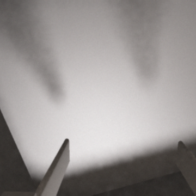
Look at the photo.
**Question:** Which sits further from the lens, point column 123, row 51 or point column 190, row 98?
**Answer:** point column 190, row 98

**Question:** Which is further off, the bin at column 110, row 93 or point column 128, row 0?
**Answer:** bin at column 110, row 93

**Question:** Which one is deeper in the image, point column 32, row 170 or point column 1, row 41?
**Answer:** point column 32, row 170

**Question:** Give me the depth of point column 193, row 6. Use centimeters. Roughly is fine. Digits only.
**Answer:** 15

